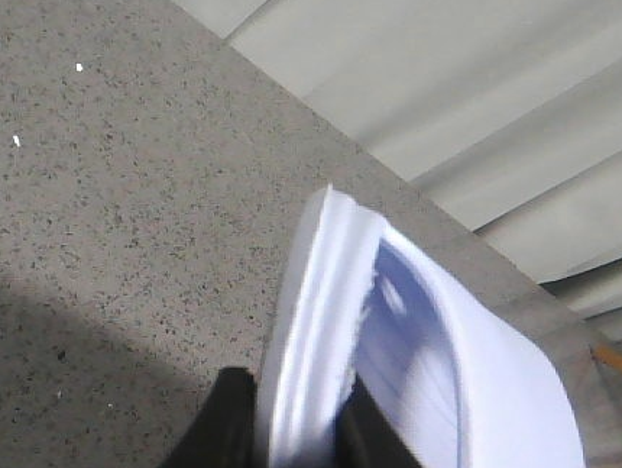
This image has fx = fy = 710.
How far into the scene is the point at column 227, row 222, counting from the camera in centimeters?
46.4 cm.
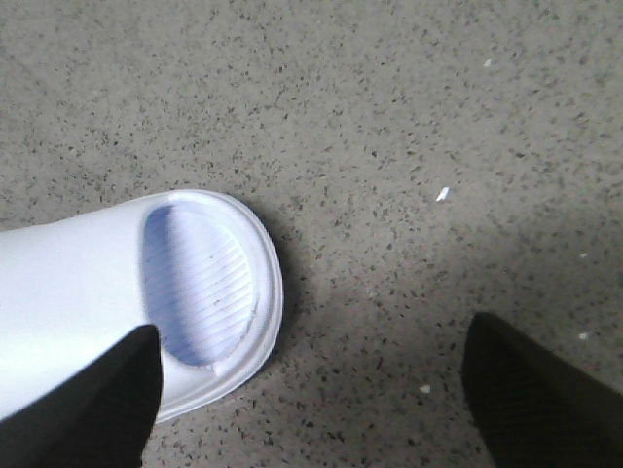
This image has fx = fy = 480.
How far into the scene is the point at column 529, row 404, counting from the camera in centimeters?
8.9 cm.
